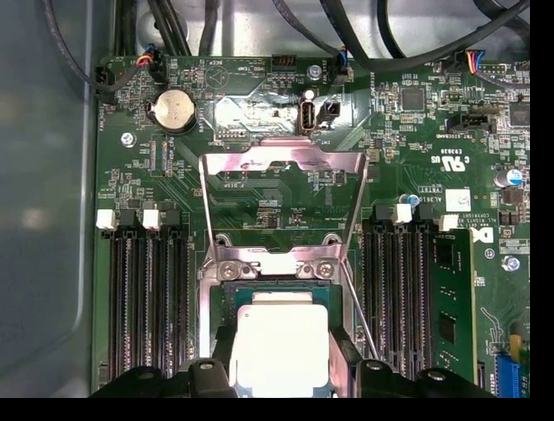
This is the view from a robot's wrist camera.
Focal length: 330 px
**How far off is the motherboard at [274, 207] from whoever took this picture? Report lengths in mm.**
That's 166 mm.

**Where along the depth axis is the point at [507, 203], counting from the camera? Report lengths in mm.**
Around 169 mm.

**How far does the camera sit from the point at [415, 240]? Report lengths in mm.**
Somewhere near 161 mm.

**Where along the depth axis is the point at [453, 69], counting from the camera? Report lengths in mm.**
170 mm or so.

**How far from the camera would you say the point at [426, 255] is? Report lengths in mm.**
161 mm.

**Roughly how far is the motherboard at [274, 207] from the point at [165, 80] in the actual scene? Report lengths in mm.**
The distance is about 84 mm.

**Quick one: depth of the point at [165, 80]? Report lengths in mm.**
Roughly 164 mm from the viewpoint.

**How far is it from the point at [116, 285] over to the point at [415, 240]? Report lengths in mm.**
Around 148 mm, point to point.

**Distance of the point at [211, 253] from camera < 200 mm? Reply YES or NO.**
YES

